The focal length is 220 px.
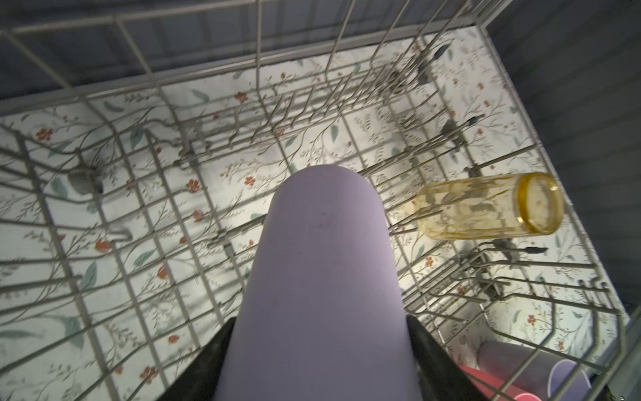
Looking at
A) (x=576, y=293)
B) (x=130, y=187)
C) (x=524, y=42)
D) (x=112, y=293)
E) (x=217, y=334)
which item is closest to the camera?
(x=217, y=334)

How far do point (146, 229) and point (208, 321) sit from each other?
0.433 feet

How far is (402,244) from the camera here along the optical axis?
368 mm

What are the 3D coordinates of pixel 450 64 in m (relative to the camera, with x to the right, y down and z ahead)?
(0.279, -0.275, 0.483)

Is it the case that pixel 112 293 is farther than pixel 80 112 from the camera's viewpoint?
No

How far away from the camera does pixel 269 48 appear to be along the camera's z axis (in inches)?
15.06

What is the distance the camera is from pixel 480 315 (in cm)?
35.3

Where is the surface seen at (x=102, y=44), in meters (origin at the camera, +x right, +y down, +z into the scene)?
(-0.270, -0.182, 0.278)

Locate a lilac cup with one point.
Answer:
(322, 264)

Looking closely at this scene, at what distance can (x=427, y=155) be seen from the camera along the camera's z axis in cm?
41.9

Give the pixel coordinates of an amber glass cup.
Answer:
(486, 208)

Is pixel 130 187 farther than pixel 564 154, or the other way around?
pixel 564 154

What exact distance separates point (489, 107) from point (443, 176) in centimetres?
21.6

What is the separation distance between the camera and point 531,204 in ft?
0.714

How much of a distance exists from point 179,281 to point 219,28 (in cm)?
32.9

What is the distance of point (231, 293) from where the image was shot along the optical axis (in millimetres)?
291

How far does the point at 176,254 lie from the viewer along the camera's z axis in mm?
281

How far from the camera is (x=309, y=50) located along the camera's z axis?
1.288 feet

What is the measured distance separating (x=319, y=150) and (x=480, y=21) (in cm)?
56.4
